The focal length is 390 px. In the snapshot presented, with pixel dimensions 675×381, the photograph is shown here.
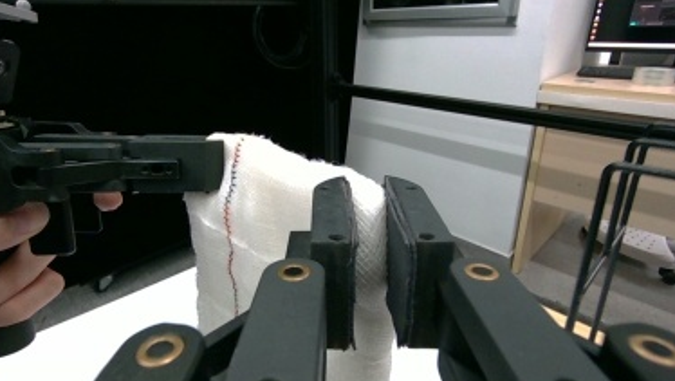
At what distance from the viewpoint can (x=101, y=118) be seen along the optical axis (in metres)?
1.173

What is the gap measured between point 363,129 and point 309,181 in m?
1.762

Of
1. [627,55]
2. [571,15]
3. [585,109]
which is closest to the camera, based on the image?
[585,109]

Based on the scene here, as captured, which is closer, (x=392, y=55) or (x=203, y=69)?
(x=203, y=69)

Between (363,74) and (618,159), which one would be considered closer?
(618,159)

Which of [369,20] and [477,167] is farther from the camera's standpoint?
[369,20]

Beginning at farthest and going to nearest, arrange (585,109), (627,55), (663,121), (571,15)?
(627,55)
(571,15)
(585,109)
(663,121)

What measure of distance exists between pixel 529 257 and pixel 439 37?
96.1 cm

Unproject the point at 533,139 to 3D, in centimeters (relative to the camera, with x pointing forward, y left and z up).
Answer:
(135.4, -67.5, 17.5)

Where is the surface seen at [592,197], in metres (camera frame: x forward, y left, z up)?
(1.293, -0.838, -0.023)

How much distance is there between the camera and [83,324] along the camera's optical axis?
0.451m

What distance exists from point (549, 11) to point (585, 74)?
1.002ft

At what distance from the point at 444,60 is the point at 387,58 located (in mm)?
276

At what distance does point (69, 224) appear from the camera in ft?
0.540

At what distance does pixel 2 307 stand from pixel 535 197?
5.025 feet

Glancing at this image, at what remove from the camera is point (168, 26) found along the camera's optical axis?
1.237m

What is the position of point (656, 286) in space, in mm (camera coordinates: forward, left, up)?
(1462, -1177, -353)

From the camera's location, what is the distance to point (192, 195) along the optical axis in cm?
18.5

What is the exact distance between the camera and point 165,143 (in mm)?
169

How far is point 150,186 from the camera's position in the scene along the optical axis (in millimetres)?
170

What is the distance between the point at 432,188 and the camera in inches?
66.68

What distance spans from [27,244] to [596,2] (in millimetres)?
1833

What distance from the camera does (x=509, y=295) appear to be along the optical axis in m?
0.063
